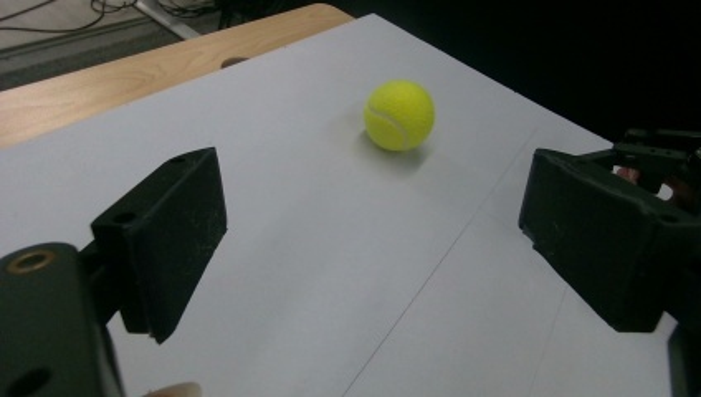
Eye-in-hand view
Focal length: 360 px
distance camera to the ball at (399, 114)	31.4 centimetres
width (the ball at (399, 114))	6.3 centimetres
